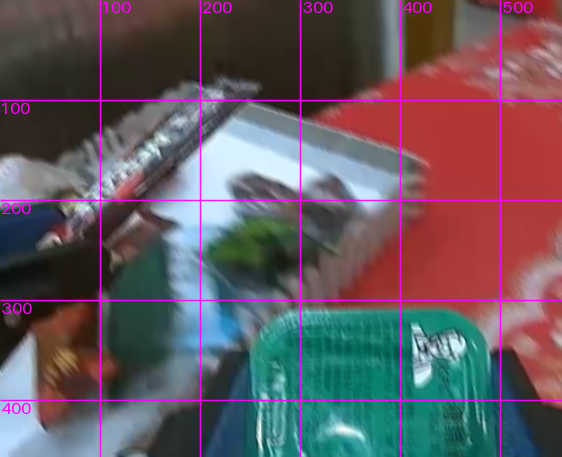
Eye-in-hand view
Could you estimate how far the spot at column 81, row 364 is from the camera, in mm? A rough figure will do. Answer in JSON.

{"value_mm": 238}

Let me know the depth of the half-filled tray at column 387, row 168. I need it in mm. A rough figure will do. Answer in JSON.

{"value_mm": 319}

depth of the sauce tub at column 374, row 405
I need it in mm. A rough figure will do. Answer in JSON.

{"value_mm": 102}

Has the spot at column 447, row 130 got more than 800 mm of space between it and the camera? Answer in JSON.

{"value": false}

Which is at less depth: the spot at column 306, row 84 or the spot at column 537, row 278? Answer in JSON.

{"value": "spot at column 537, row 278"}

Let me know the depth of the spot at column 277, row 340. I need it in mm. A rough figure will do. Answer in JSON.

{"value_mm": 112}

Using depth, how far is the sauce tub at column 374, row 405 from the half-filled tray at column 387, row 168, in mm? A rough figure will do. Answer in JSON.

{"value_mm": 233}

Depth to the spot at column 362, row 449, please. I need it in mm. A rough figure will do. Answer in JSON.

{"value_mm": 99}

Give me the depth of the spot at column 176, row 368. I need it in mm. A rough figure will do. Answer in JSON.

{"value_mm": 258}

